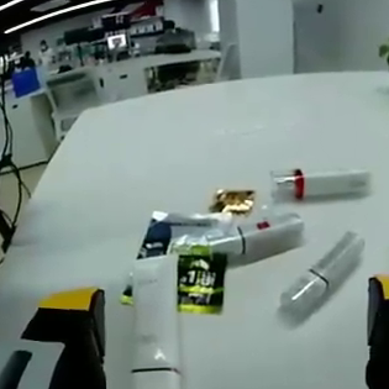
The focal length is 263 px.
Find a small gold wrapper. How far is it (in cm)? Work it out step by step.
Pixel: (230, 201)
Opposite edges: (213, 201), (253, 201)
Size in pixels = 253 - 213 = 40 px
Real size: about 6.4 cm
Depth = focal length * real size / size in pixels = 263 * 6.4 / 40 = 42.1 cm
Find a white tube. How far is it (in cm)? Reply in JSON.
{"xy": [156, 333], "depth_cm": 20.1}
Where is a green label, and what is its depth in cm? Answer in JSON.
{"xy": [201, 281], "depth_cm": 27.8}
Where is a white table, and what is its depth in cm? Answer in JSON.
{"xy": [201, 133], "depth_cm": 67.0}
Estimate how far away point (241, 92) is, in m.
1.003
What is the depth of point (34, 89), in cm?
200.3
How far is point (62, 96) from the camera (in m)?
1.625
